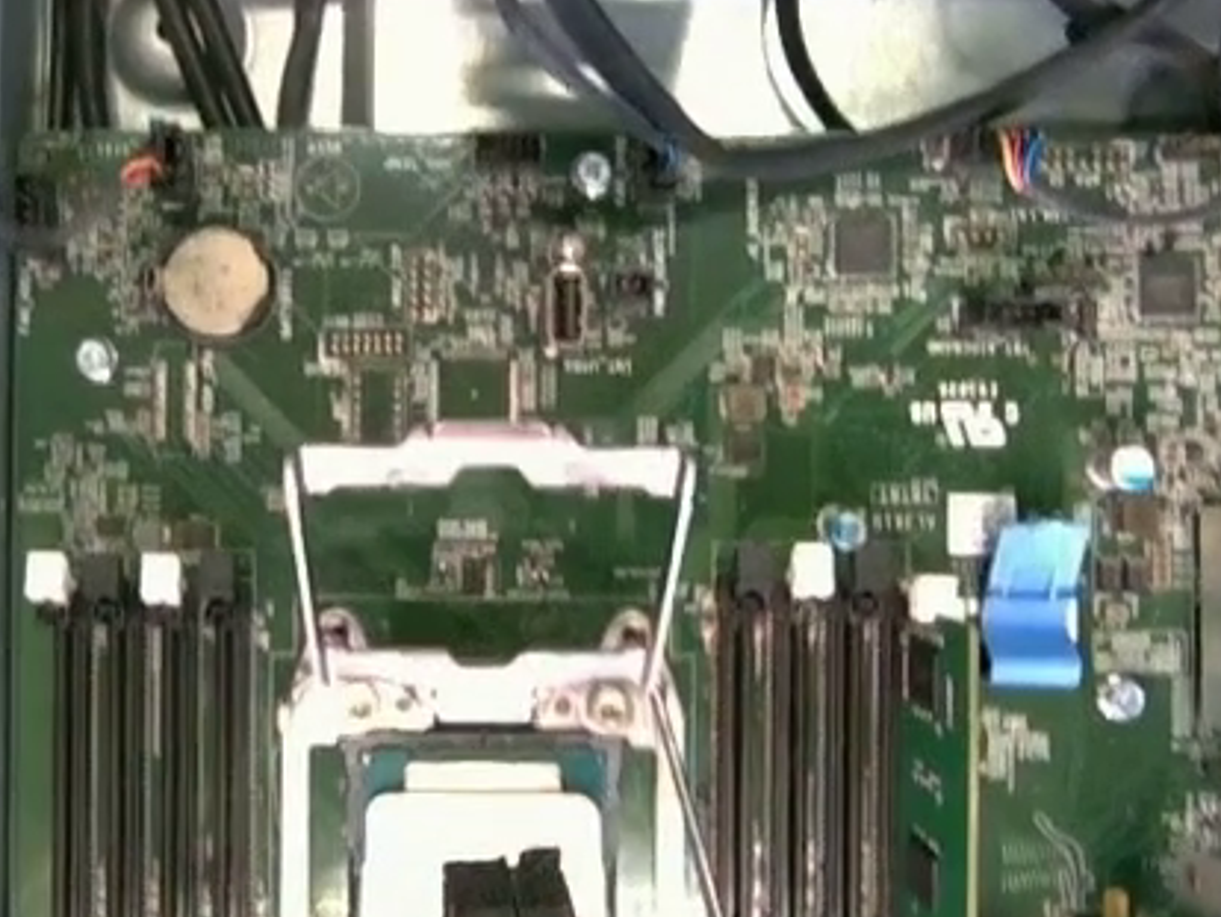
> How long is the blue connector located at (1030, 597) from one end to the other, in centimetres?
I'd guess 3.0 centimetres.
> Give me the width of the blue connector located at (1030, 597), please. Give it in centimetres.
Approximately 1.8 centimetres.
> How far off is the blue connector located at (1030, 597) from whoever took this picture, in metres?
Maybe 0.216 metres.
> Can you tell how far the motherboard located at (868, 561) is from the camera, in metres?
0.203 metres from the camera.
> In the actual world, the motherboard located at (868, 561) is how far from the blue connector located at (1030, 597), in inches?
I'd say 1.5 inches.
